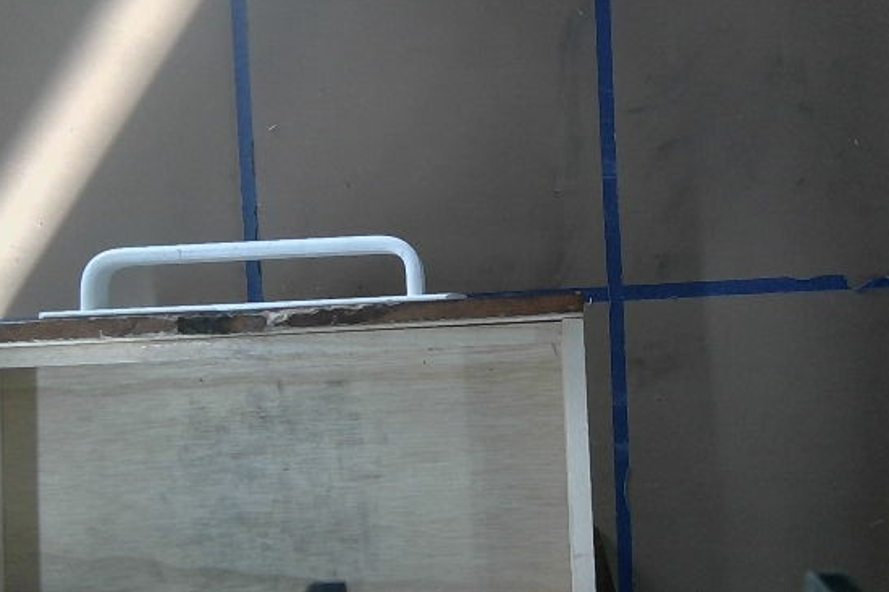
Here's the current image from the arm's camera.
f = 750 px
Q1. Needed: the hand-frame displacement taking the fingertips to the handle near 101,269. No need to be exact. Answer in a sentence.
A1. The end effector reaches the handle near 101,269 with its fingertips after moving 21 centimetres left, 6 centimetres up and 21 centimetres forward.

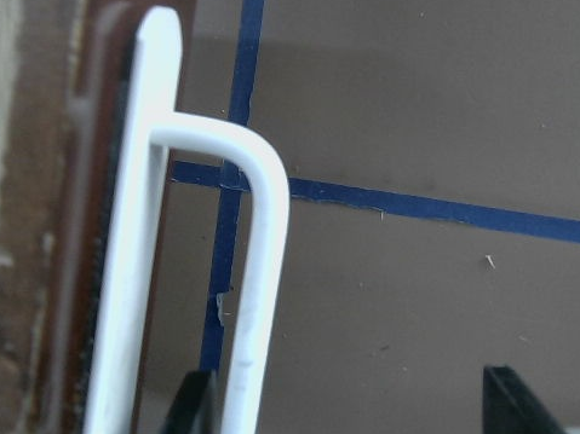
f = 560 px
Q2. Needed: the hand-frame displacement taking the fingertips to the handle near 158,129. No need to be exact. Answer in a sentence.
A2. The end effector reaches the handle near 158,129 with its fingertips after moving 4 centimetres left, 7 centimetres up and 4 centimetres back.

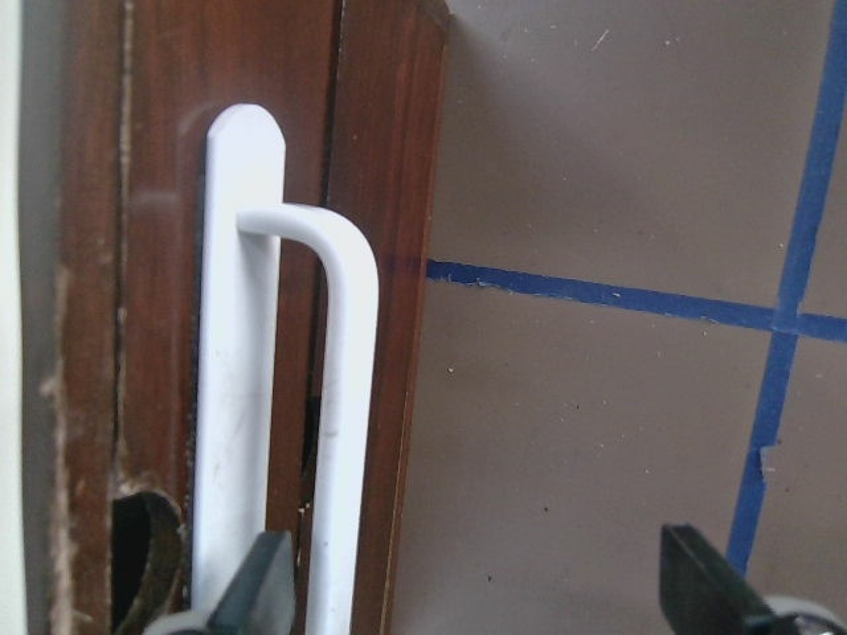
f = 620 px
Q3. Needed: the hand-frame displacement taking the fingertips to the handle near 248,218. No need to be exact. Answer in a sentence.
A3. The end effector reaches the handle near 248,218 with its fingertips after moving 5 centimetres left, 8 centimetres up and 1 centimetre back.

